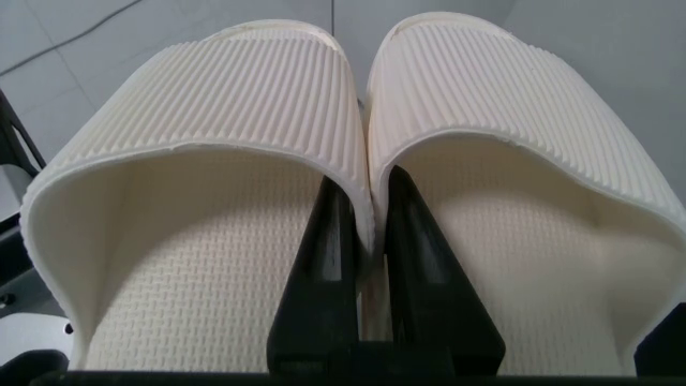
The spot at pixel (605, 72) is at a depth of 34 centimeters.
